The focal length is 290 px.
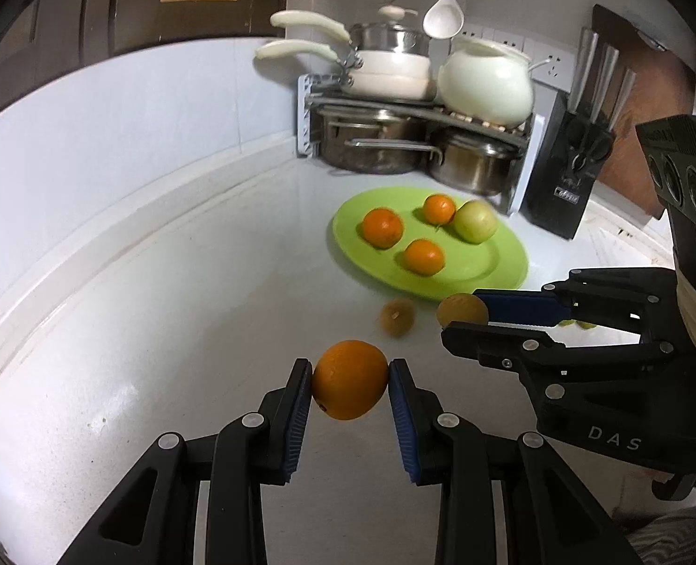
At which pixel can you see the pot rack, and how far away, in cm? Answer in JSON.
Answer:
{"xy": [419, 113], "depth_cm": 36.3}

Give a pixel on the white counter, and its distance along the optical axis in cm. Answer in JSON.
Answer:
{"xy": [175, 331], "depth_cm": 20.8}

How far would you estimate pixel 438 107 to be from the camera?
384 mm

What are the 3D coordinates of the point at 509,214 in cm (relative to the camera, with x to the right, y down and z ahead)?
(25.6, -11.0, 39.8)

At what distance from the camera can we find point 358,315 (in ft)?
0.763

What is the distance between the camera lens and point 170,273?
0.261 meters

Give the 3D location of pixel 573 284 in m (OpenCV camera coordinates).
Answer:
(0.120, 0.000, 0.119)

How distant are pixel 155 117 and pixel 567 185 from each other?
1.904 feet

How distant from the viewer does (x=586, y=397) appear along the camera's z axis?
0.062 m

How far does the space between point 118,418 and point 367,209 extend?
1.096 ft

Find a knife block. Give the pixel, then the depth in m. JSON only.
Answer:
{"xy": [566, 186], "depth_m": 0.325}

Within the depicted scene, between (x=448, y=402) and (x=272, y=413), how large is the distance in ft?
0.451

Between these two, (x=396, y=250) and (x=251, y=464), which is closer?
(x=251, y=464)

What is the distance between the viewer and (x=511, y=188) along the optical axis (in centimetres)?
42.4

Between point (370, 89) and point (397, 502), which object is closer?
point (397, 502)

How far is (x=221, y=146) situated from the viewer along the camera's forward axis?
38.1 cm

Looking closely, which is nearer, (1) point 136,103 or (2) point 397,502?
(2) point 397,502

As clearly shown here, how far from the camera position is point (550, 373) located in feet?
0.266

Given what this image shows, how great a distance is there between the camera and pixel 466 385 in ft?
0.608

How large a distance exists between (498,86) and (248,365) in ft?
1.428
